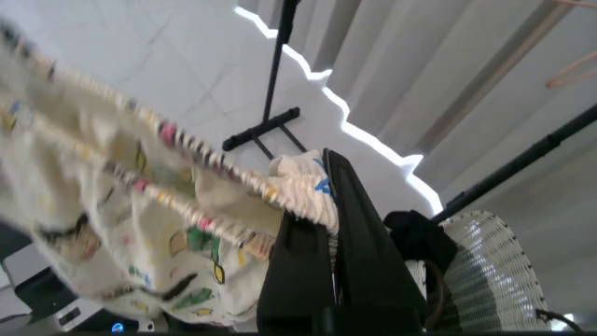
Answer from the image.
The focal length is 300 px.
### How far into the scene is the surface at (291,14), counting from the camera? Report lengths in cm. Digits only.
89.7

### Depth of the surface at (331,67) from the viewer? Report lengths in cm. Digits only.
138.8

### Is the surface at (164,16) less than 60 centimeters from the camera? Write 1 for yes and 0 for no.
0

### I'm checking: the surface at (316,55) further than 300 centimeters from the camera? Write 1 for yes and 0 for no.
0

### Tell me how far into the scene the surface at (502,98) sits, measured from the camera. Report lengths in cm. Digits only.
88.4

